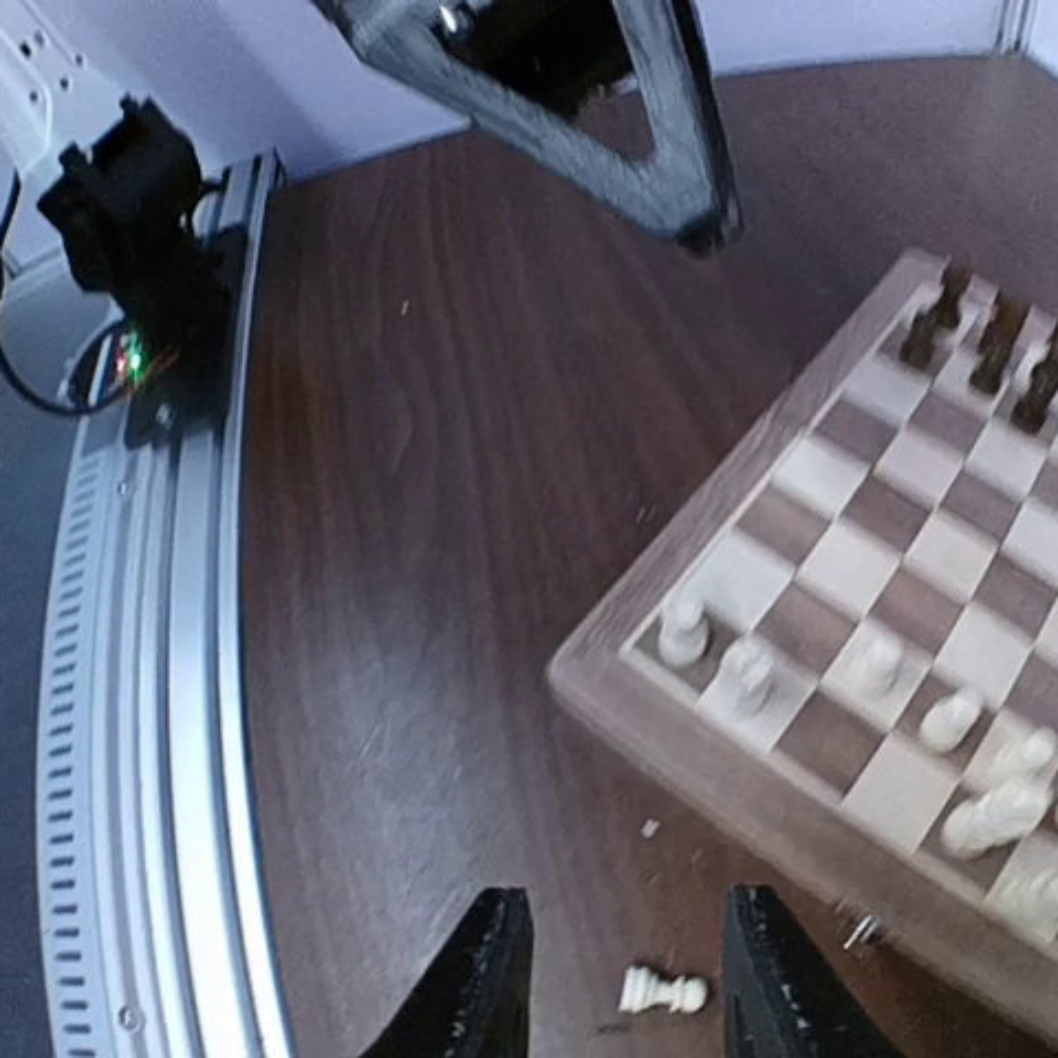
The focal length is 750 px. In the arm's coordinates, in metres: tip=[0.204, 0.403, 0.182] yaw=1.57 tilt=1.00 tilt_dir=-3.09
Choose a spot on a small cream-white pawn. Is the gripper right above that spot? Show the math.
Small cream-white pawn: pixel (644, 990)
Spot straight below the gripper: (667, 946)
Error right in the image ≈ -0.009 m
Error up in the image ≈ -0.016 m
Image right, in the arm's axes = (cos(yaw), sin(yaw)) = (cos(1.57), sin(1.57)) = (0.001, 1.000)
Image up, in the arm's axes = (-sin(yaw), cos(yaw)) = (-1.000, 0.001)
Move = error right × image right + error up × image up = -0.009 × (0.001, 1.000) + (-0.016) × (-1.000, 0.001) = (0.016, -0.009) m
New position = tip + move = (0.204, 0.403) + (0.016, -0.009) = (0.220, 0.394) m
Length of the move = √(0.016² + (-0.009)²) = 0.018 m
Lined up (within 0.02 m)? 0.018 < 0.02, so yes
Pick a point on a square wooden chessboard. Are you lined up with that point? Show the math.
Square wooden chessboard: pixel (884, 505)
Spot straight below the gripper: (667, 946)
Error right in the image ≈ 0.093 m
Error up in the image ≈ 0.156 m
Image right, in the arm's axes = (cos(yaw), sin(yaw)) = (cos(1.57), sin(1.57)) = (0.001, 1.000)
Image up, in the arm's axes = (-sin(yaw), cos(yaw)) = (-1.000, 0.001)
Move = error right × image right + error up × image up = 0.093 × (0.001, 1.000) + 0.156 × (-1.000, 0.001) = (-0.156, 0.093) m
New position = tip + move = (0.204, 0.403) + (-0.156, 0.093) = (0.048, 0.496) m
Length of the move = √((-0.156)² + 0.093²) = 0.182 m
Lined up (within 0.02 m)? 0.182 ≥ 0.02, so no
